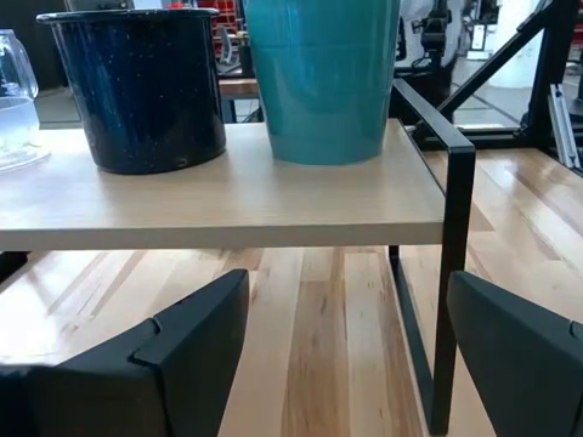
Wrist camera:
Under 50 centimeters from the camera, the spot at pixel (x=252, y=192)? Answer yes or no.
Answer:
yes
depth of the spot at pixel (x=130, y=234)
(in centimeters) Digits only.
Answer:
18.9
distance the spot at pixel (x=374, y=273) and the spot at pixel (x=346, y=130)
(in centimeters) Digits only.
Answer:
19.4
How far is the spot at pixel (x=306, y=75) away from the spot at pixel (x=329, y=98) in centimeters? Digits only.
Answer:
1.8
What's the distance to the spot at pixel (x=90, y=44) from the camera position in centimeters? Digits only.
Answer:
21.7
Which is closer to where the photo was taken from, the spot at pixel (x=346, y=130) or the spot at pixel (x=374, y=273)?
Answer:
spot at pixel (x=346, y=130)
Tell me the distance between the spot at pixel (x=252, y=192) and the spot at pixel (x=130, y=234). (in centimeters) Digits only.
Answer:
6.4
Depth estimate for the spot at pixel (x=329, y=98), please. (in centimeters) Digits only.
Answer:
22.4
